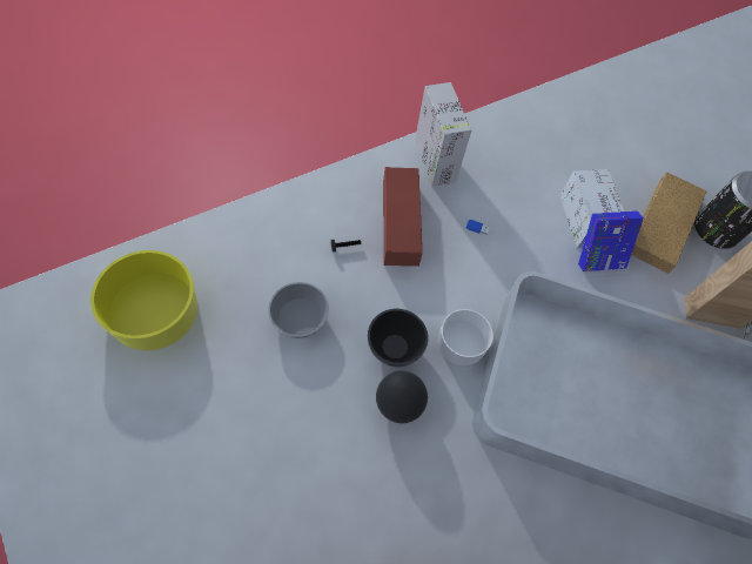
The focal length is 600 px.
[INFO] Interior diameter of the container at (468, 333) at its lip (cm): 6.7cm
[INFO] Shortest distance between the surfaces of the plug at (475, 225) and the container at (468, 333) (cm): 15.1cm
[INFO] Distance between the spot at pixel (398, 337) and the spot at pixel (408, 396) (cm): 12.0cm
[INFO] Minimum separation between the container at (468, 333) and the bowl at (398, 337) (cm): 2.0cm
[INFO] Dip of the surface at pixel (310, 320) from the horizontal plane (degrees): 0°
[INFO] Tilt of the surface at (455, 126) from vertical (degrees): 88°
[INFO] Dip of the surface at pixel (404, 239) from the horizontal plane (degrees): 0°
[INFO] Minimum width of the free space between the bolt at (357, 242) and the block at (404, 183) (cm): 3.4cm
